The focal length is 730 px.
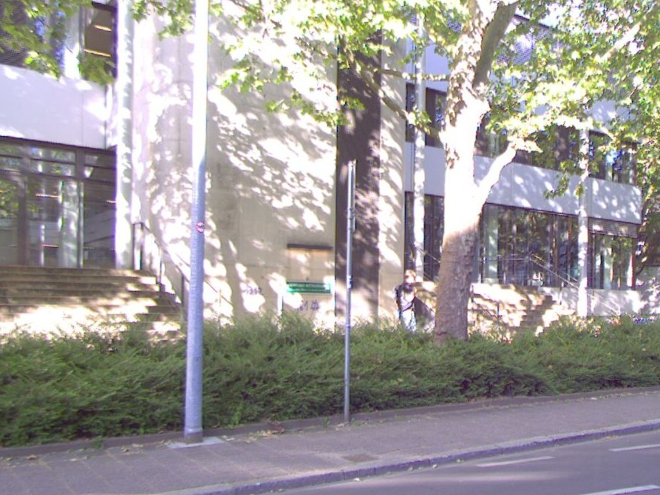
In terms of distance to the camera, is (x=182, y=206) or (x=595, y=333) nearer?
(x=595, y=333)

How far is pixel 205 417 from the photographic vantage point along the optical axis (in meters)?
8.61

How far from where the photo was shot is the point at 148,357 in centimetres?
918

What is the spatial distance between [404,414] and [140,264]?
943cm

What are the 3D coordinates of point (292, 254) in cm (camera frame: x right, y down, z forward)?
(-86, 17, 1821)

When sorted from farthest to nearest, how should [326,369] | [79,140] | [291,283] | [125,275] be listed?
[79,140] > [291,283] > [125,275] > [326,369]

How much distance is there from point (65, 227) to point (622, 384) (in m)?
15.4

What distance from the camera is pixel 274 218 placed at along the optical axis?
1801 centimetres

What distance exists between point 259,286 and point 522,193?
15.0 meters

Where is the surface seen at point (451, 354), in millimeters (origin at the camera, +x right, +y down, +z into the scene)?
(1821, 1537, 10802)

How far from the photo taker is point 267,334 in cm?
1033

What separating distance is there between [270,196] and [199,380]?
9.57m

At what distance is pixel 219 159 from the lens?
1745 cm

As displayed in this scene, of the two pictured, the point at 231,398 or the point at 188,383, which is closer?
the point at 188,383

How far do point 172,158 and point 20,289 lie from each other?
14.3ft

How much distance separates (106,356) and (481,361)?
5201 millimetres

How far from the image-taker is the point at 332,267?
18738 mm

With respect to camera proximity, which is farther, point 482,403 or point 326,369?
point 482,403

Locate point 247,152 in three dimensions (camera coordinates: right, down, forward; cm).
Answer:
(-184, -209, 1777)

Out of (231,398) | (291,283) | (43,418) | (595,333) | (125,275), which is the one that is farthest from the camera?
(291,283)

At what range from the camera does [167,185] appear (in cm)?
1747

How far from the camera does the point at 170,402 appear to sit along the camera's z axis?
8.51m

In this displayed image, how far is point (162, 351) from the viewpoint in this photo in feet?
31.4
